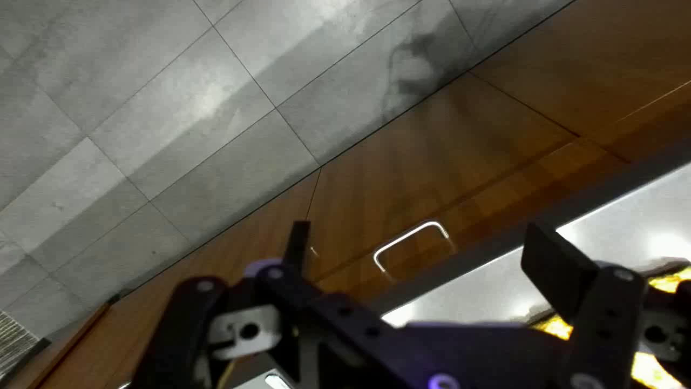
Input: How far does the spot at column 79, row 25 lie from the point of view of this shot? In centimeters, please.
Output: 123.6 cm
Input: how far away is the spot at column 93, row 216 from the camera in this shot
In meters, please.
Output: 1.519 m
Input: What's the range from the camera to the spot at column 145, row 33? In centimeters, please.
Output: 123.0 cm
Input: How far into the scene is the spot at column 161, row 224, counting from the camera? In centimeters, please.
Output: 151.1 cm
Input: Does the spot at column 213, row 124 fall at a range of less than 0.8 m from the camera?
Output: no
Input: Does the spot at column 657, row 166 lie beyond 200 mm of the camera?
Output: yes
